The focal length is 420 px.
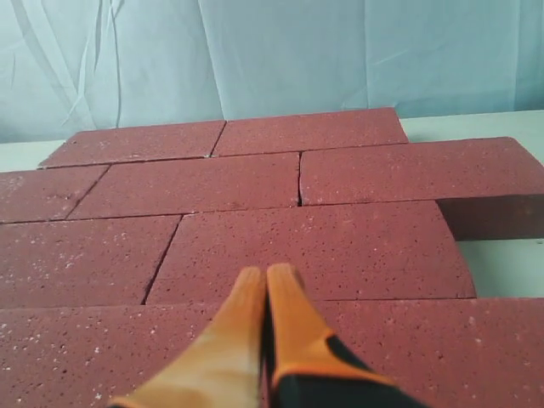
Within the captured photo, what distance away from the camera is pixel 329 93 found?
68.0 cm

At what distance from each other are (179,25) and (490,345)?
0.60 meters

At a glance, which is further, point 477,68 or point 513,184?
point 477,68

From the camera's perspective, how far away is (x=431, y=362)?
0.802 feet

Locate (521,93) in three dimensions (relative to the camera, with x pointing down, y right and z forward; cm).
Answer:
(-13.9, 37.6, 63.5)

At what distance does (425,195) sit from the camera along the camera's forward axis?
0.39m

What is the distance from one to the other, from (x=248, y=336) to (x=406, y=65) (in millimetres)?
633

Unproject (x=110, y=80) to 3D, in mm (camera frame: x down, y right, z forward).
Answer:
(-184, -277, 730)

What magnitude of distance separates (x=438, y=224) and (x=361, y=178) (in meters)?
0.10

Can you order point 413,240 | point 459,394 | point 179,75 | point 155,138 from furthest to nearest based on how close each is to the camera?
point 179,75
point 155,138
point 413,240
point 459,394

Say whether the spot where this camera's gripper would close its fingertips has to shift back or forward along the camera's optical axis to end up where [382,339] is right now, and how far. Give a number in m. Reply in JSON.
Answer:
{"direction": "forward", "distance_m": 0.140}

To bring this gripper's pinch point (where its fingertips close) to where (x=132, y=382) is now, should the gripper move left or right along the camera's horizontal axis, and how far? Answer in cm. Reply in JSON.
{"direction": "left", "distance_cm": 8.3}

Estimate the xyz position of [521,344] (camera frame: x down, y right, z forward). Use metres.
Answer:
(0.093, 0.147, 0.248)

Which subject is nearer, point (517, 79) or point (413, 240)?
point (413, 240)

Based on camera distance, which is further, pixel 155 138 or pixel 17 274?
pixel 155 138

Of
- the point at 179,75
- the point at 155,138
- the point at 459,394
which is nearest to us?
the point at 459,394

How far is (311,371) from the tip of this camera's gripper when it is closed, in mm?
52

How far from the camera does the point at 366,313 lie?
0.28 meters

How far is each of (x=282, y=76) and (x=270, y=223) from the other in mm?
366

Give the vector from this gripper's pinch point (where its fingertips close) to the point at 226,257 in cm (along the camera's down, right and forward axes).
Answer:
(2.6, -3.6, 22.3)

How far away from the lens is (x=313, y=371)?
69mm

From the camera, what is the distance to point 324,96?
26.91 inches

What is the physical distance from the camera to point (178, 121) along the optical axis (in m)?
0.75

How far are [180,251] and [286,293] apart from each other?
0.900ft

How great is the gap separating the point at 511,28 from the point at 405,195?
0.37m

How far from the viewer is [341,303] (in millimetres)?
288

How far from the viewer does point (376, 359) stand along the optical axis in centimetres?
24.9
